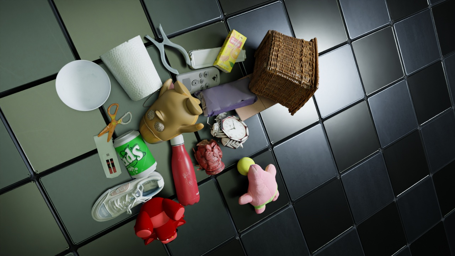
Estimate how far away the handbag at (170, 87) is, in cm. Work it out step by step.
Endpoints: (142, 106), (173, 83)
Actual size ≈ 12.5 cm
Apparent size = √((173 - 142)² + (106 - 83)²) = 39 px
Focal length ≈ 330 px
Distance = focal length · actual size / apparent size = 330 · 12.5 / 39 = 105.8 cm
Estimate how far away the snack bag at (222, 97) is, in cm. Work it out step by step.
Endpoints: (202, 111), (255, 94)
Actual size ≈ 18.8 cm
Apparent size = √((255 - 202)² + (111 - 94)²) = 56 px
Distance = focal length · actual size / apparent size = 330 · 18.8 / 56 = 110.8 cm
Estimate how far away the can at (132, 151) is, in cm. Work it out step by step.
Endpoints: (123, 134), (147, 175)
Actual size ≈ 15.0 cm
Apparent size = √((147 - 123)² + (175 - 134)²) = 48 px
Distance = focal length · actual size / apparent size = 330 · 15.0 / 48 = 103.1 cm
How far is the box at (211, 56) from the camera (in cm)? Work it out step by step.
Endpoints: (190, 60), (245, 53)
Actual size ≈ 19.2 cm
Apparent size = √((245 - 190)² + (60 - 53)²) = 55 px
Distance = focal length · actual size / apparent size = 330 · 19.2 / 55 = 115.2 cm
